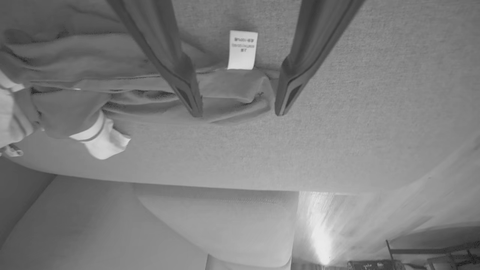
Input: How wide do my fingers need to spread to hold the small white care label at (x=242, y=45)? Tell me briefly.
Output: The small white care label at (x=242, y=45): about 0.9 inches.
